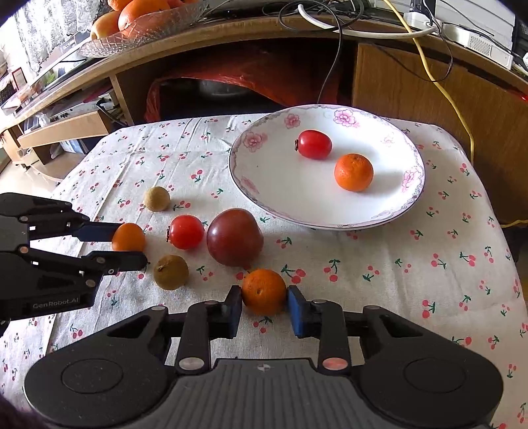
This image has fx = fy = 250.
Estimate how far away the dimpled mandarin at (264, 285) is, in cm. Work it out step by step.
Physical span ≈ 2.7 cm
Endpoints: (264, 268), (264, 315)
Apparent span = 315 - 268 = 47 px
Distance = focal length * physical span / apparent span = 250 * 2.7 / 47 = 14.4 cm
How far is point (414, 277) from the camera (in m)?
0.16
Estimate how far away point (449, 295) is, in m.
0.14
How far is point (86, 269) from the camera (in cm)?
13.0
